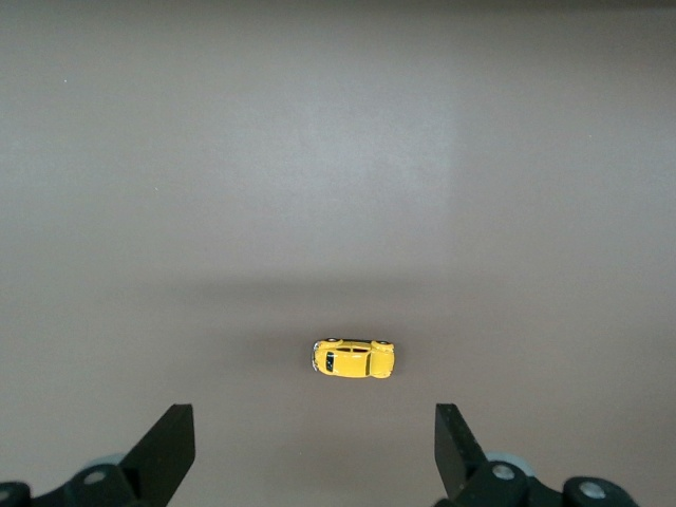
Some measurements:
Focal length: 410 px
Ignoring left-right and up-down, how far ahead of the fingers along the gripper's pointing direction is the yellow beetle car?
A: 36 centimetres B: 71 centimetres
A
